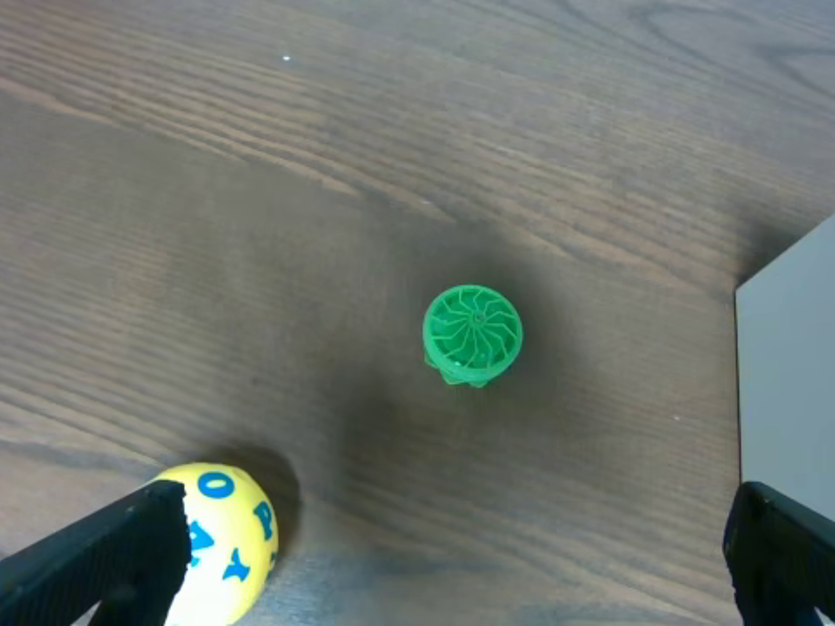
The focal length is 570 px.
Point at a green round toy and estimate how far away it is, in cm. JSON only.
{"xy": [470, 324], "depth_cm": 29.2}
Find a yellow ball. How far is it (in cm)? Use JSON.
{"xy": [230, 513], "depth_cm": 21.3}
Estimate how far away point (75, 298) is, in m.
0.297
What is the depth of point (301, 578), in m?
0.257
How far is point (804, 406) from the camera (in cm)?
26.4
